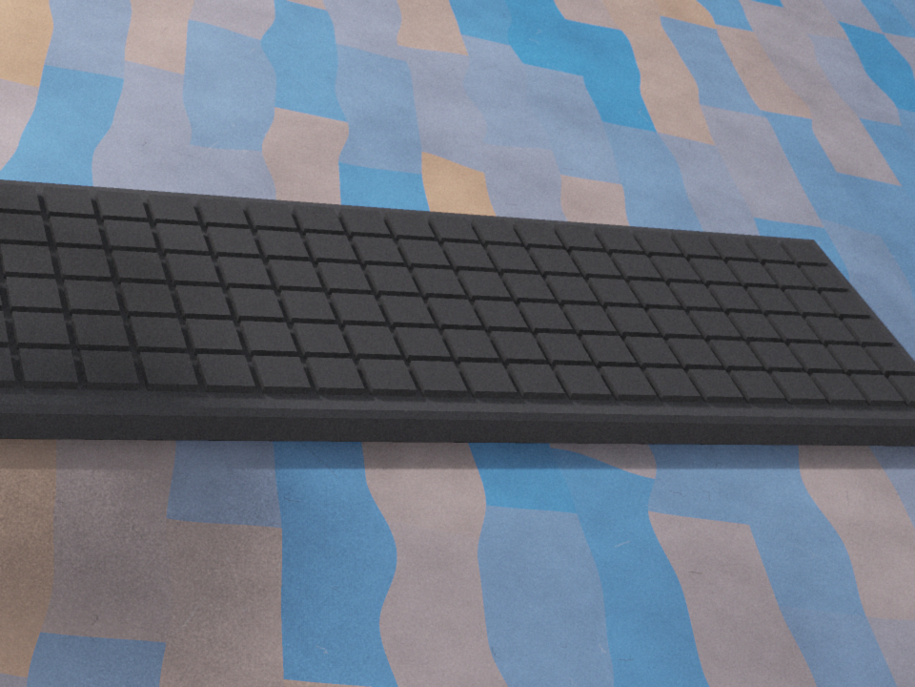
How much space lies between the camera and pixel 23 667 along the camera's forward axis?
16.54 inches

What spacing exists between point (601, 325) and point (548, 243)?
0.055m

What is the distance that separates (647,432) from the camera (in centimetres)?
57.7

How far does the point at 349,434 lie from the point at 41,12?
0.984 feet

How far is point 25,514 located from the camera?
0.465 m

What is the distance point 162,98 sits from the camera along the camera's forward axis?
687mm

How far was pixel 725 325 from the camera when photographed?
0.635 m

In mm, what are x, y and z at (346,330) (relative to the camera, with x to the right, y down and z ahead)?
(-39, -4, 558)

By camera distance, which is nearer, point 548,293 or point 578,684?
point 578,684

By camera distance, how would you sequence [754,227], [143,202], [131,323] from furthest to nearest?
[754,227] → [143,202] → [131,323]

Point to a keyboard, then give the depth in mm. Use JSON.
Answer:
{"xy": [424, 328], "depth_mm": 572}

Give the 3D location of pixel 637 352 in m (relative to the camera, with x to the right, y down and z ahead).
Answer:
(0.068, 0.003, 0.600)

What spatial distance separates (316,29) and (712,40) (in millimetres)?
261

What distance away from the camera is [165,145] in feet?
2.152

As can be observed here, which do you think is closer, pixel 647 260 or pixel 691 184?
pixel 647 260

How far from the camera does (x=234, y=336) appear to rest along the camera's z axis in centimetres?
53.5

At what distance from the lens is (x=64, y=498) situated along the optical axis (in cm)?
47.5

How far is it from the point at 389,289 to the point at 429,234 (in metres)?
0.048
